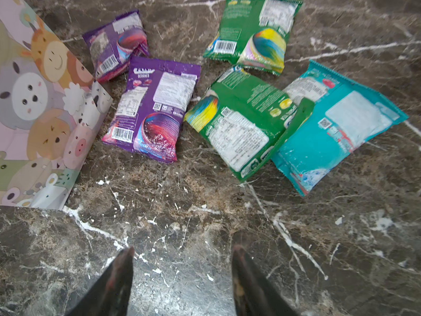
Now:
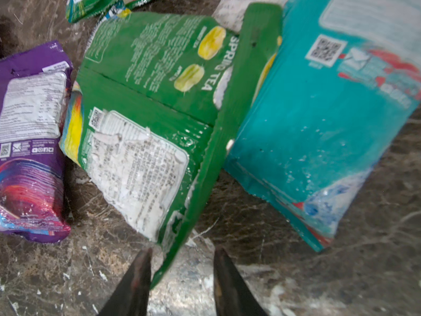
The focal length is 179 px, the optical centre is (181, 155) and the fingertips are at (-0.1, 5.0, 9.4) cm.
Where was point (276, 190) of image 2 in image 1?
[293, 167]
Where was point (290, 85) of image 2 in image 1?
[309, 130]
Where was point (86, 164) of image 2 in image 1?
[210, 129]
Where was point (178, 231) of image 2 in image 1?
[253, 167]
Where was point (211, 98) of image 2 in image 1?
[283, 123]
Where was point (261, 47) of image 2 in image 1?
[305, 113]
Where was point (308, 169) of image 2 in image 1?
[307, 161]
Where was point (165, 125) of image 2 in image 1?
[262, 125]
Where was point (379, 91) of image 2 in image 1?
[338, 143]
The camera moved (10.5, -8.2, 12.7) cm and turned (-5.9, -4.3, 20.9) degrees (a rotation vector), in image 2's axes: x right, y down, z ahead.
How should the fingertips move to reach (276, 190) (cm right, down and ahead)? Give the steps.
In image 1: (293, 167)
Lens distortion: small
Corrected for the turn = (293, 167) rotated by (5.9, 4.3, -20.9) degrees = (307, 103)
Shift in y = 103 − 190 = -87 px
Pixels from centre = 103 − 155 = -52 px
Depth = (focal length × move down − pixels from centre × move ahead) / shift = (179 × (-8.2) − (-52) × 12.7) / (-87) = (-1467.8 − (-660.4)) / (-87) = -807.4 / (-87) = 9.3 cm
Right of the camera = (x − centre x) × depth / focal length = (276 − 181) × 9.3 / 179 = 4.9 cm
Down from the camera = (y − centre y) × depth / focal length = (190 − 155) × 9.3 / 179 = 1.8 cm
Offset = (right, down, depth) − fingertips = (4.9, 1.8, 9.3) − (-0.1, 5.0, 9.4) = (5.0, -3.2, -0.1) cm
Between the fingers? no
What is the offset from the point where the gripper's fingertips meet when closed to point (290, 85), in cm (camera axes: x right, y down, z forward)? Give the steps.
In image 1: (309, 130)
Lens distortion: small
Corrected for the turn = (309, 130) rotated by (5.9, 4.3, -20.9) degrees = (312, 58)
Shift in y = 58 − 85 = -27 px
Pixels from centre = 58 − 155 = -97 px
Depth = (focal length × move down − pixels from centre × move ahead) / shift = (179 × (-8.2) − (-97) × 12.7) / (-27) = (-1467.8 − (-1231.9)) / (-27) = -235.9 / (-27) = 8.7 cm
Right of the camera ≈ 5.3 cm
Down from the camera ≈ -3.2 cm
Offset = (right, down, depth) − fingertips = (5.3, -3.2, 8.7) − (-0.1, 5.0, 9.4) = (5.4, -8.2, -0.7) cm
Between the fingers? no
